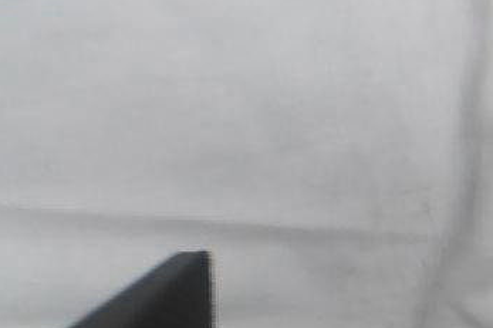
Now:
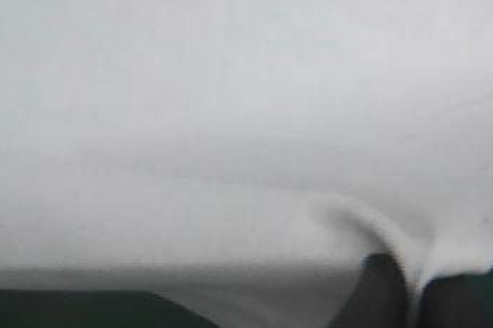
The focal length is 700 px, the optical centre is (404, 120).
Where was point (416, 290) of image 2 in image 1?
on the gripper
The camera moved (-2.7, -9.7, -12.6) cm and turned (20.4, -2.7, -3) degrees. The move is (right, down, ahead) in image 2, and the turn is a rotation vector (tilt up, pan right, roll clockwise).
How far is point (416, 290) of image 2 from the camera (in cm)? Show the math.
Match in image 1: it moves with the camera, so can't triangulate
Depth by eye ≈ 10.6 cm
